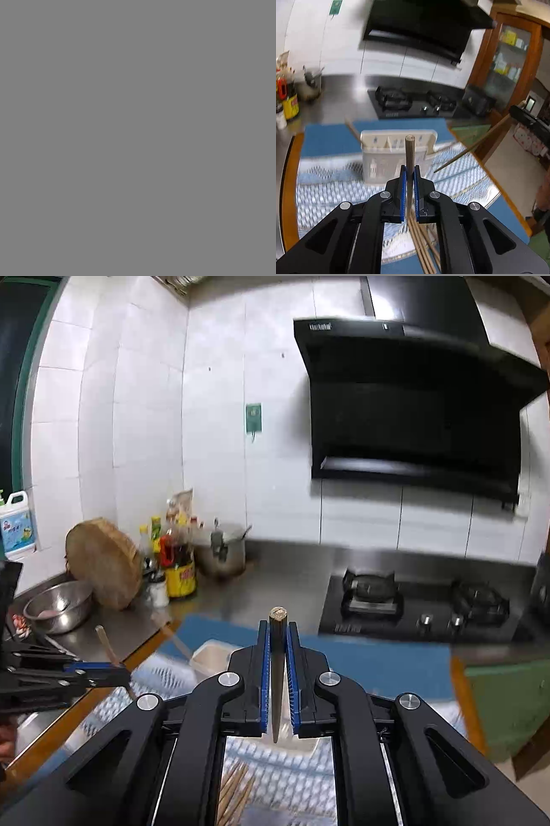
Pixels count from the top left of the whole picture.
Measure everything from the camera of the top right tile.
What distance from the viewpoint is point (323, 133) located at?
1.359ft

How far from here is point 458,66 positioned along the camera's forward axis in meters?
1.167

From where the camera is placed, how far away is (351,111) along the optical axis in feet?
2.081

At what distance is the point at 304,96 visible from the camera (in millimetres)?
550

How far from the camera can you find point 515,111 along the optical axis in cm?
13.6

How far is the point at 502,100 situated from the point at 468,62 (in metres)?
0.553

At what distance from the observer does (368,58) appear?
791mm

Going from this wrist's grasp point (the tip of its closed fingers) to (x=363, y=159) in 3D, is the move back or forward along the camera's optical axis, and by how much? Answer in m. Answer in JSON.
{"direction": "forward", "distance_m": 0.135}

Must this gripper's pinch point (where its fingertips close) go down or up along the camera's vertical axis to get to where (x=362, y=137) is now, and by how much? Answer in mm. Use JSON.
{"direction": "up", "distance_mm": 34}

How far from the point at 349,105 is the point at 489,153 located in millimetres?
1481

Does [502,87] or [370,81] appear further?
[502,87]

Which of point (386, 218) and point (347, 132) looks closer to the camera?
point (386, 218)

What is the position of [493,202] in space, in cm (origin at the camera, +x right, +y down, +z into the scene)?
(30.3, 24.4, 37.6)

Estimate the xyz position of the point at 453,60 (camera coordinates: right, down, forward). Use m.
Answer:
(0.387, -0.717, 1.028)

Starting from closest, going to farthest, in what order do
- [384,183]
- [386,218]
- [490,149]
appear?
[386,218] < [384,183] < [490,149]

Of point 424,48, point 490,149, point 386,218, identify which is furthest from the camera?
point 490,149

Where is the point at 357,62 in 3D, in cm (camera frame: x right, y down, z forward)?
(-40.5, -54.7, 77.8)

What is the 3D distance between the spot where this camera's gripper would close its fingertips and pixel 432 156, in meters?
0.216

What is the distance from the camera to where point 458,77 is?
125.9 cm

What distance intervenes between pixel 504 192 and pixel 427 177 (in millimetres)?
359

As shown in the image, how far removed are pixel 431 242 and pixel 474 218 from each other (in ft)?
0.927

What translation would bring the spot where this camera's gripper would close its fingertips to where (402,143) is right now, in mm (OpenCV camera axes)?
(-26, -17, 213)

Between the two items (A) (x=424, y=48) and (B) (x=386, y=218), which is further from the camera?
(A) (x=424, y=48)

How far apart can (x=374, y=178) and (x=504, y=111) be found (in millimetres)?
1341

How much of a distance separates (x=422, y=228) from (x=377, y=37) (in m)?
1.022

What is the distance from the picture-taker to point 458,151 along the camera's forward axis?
0.554 metres

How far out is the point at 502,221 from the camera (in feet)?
1.018
